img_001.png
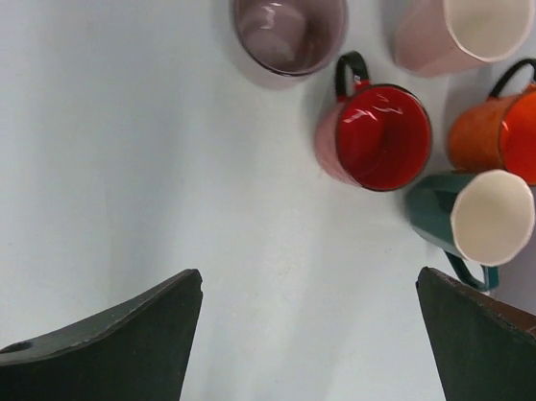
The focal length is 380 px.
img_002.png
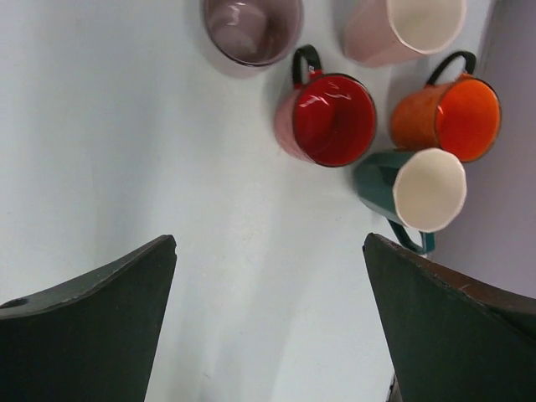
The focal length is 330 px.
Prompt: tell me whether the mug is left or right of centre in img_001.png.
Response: right

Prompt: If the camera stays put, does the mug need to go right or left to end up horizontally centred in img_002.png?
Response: left

